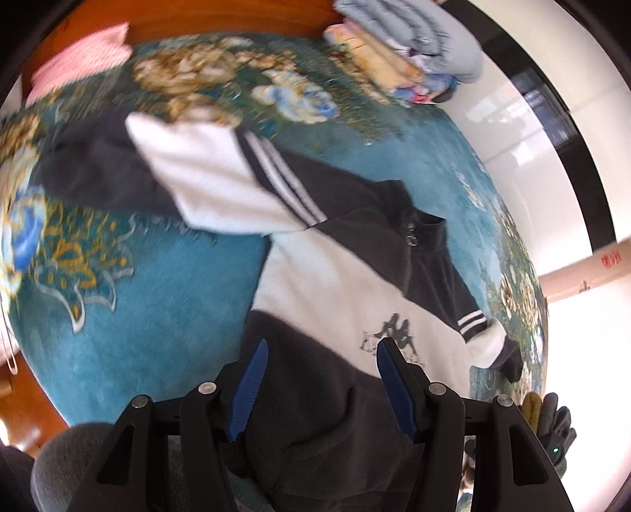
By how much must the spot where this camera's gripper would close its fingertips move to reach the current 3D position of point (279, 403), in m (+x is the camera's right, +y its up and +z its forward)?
(-0.032, -0.069, 0.047)

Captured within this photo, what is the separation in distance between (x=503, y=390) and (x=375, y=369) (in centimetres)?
52.7

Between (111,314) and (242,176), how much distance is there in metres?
0.202

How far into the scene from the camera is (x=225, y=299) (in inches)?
8.68

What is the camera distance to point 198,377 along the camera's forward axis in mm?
184

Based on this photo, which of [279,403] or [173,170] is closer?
[279,403]

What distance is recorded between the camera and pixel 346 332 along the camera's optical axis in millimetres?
268

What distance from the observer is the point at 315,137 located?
0.372 meters

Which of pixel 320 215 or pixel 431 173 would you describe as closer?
pixel 320 215

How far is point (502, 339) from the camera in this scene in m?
0.431

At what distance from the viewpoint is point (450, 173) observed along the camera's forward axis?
0.665 meters

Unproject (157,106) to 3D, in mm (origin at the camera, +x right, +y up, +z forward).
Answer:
(-238, 251, 230)

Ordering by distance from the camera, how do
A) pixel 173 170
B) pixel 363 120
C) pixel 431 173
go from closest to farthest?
pixel 173 170
pixel 363 120
pixel 431 173

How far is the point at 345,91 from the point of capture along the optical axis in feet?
1.641

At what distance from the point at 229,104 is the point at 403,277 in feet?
1.286

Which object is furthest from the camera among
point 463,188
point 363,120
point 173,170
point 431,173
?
point 463,188

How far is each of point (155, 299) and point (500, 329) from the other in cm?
62.6

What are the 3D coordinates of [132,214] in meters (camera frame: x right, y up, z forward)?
(-0.191, 0.064, 0.189)

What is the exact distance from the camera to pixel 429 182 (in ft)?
1.777

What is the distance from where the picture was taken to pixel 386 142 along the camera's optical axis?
1.635ft

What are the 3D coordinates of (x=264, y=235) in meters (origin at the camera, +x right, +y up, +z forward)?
(-0.061, 0.046, 0.263)

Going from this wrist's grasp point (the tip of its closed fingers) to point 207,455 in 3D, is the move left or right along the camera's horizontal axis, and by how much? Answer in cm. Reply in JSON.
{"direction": "left", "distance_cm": 2.9}

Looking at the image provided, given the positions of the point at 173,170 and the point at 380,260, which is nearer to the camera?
the point at 173,170

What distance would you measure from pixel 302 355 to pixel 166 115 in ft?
1.188

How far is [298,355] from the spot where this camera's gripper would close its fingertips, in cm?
7.9

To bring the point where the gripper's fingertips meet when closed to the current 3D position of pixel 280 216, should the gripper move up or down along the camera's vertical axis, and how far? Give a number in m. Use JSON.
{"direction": "up", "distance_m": 0.099}

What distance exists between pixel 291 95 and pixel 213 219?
0.359 m
